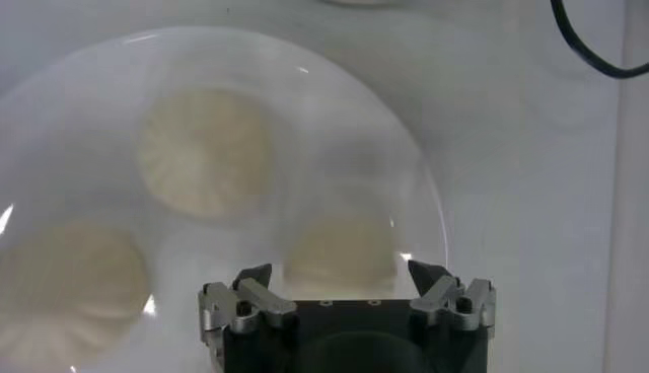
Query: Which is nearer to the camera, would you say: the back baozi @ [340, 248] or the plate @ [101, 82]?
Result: the plate
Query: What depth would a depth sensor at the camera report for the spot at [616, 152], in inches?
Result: ~12.8 inches
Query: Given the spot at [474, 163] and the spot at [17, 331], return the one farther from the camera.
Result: the spot at [474, 163]
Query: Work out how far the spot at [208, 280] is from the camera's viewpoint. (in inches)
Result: ~8.9 inches
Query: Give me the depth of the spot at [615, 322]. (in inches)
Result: ~12.5 inches
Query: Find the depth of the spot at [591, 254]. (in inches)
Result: ~12.6 inches
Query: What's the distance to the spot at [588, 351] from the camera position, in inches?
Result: ~12.7 inches
